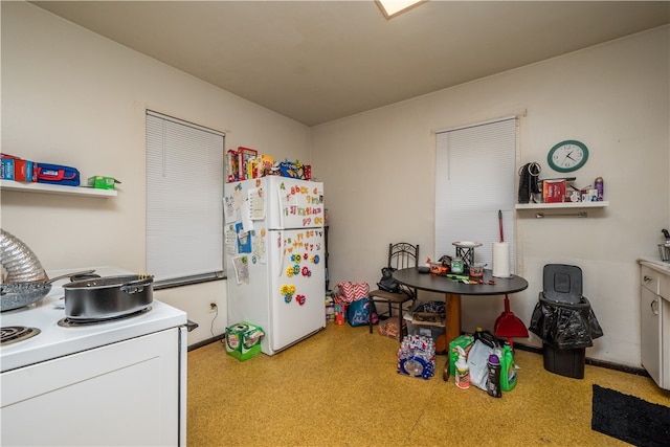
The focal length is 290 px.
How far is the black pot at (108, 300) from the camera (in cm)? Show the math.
Endpoints: (64, 302), (153, 293)
Real size ≈ 31.1 cm
Size in pixels = √((153 - 64)² + (302 - 293)²) = 89 px
Depth = focal length · real size / size in pixels = 290 · 31.1 / 89 = 101.3 cm
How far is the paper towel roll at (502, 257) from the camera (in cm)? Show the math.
Endpoints: (500, 242), (501, 278)
Real size ≈ 31.6 cm
Size in pixels = √((501 - 500)² + (278 - 242)²) = 36 px
Depth = focal length · real size / size in pixels = 290 · 31.6 / 36 = 254.6 cm
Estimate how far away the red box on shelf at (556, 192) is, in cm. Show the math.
Endpoints: (542, 191), (566, 191)
Real size ≈ 21.4 cm
Size in pixels = 566 - 542 = 24 px
Depth = focal length · real size / size in pixels = 290 · 21.4 / 24 = 258.6 cm
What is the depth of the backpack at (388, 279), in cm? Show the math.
Endpoints: (388, 267), (388, 292)
Real size ≈ 28.9 cm
Size in pixels = 292 - 267 = 25 px
Depth = focal length · real size / size in pixels = 290 · 28.9 / 25 = 335.2 cm
